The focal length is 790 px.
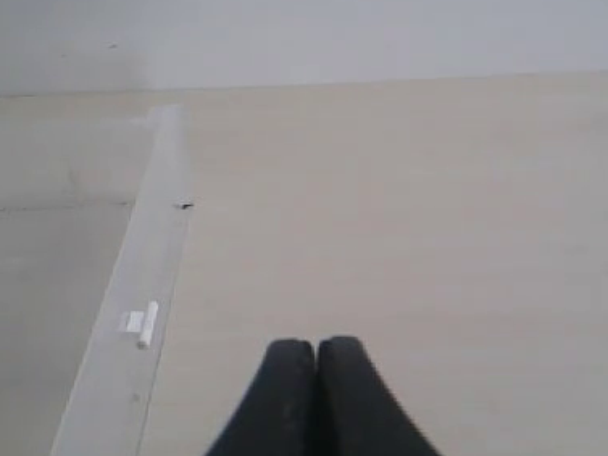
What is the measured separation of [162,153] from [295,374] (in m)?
0.36

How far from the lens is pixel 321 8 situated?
25.92 inches

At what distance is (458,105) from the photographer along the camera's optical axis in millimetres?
647

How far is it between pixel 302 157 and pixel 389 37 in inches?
6.60

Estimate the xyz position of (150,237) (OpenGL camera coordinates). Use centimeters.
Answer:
(-7.9, -0.5, -40.9)

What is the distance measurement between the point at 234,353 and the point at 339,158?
0.21 m

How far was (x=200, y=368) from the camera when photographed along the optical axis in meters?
0.39

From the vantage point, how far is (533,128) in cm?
60.6

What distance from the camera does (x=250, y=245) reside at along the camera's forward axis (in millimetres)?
480

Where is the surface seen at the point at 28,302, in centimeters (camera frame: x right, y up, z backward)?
(-15.1, -4.0, -44.0)

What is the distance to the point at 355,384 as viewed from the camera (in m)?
0.10

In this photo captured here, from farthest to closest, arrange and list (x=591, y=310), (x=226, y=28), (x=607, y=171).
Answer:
(x=226, y=28), (x=607, y=171), (x=591, y=310)

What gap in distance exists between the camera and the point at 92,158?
49.7cm

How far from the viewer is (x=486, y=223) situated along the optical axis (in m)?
0.49

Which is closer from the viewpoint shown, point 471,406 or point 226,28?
point 471,406

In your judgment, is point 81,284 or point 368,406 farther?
point 81,284

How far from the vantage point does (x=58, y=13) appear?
65.2 cm

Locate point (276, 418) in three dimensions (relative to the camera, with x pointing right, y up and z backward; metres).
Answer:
(-0.003, -0.022, -0.093)

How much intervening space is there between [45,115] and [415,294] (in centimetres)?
38.1

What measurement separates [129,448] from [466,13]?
0.47m

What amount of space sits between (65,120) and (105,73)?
6.1 centimetres

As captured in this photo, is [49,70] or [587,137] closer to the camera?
[587,137]

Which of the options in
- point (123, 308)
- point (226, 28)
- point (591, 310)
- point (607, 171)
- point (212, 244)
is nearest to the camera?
point (123, 308)
